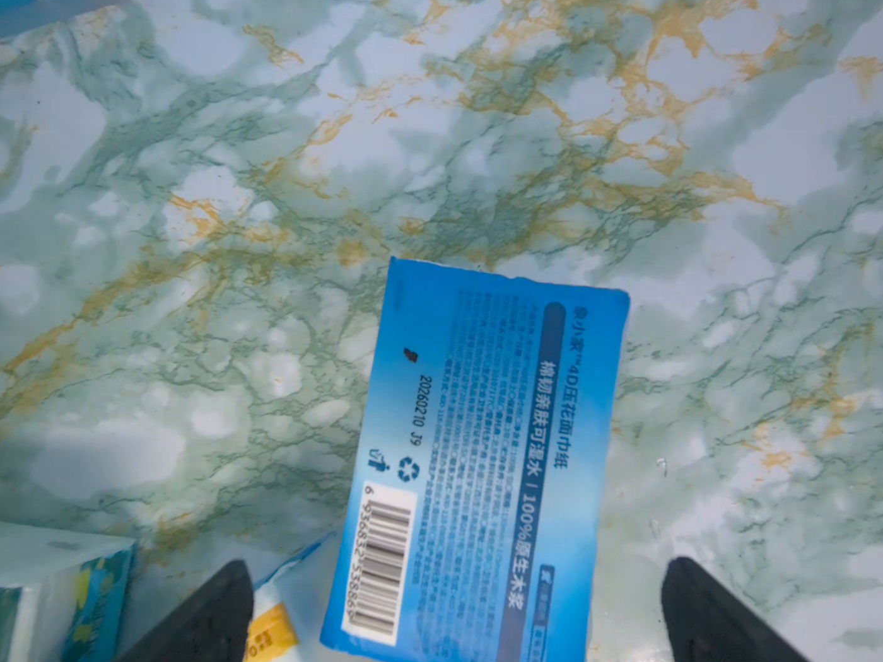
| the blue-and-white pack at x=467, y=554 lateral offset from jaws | 6 millimeters right |
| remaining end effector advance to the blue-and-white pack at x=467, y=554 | 33 millimeters |
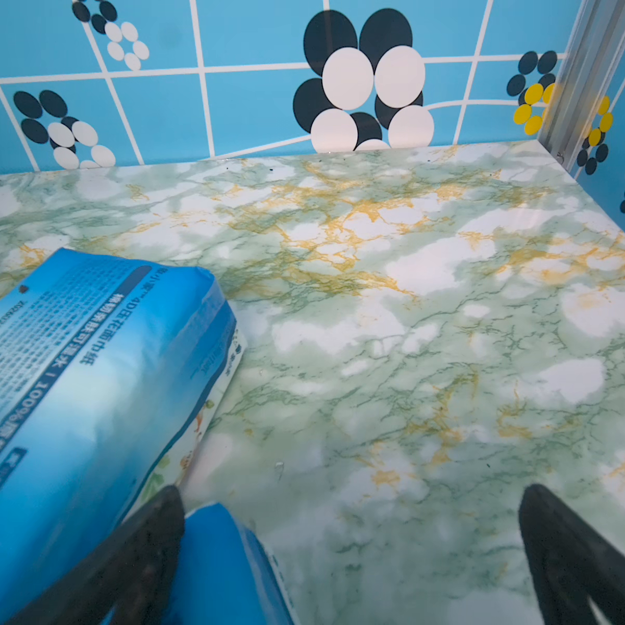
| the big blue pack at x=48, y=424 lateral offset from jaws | 99 millimeters left |
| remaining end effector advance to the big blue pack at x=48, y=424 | 23 millimeters |
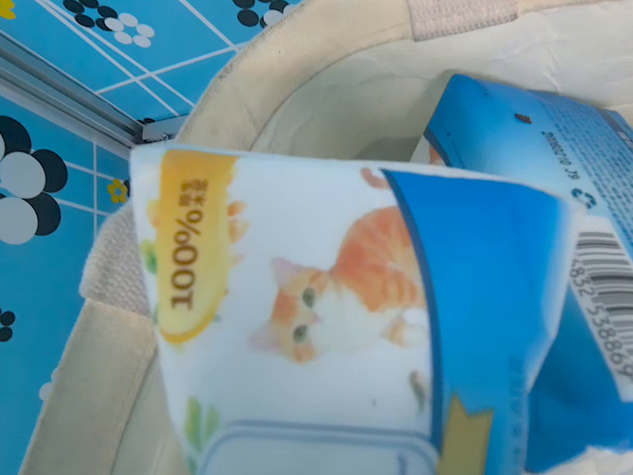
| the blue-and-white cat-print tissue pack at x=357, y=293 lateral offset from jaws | 3 millimeters right |
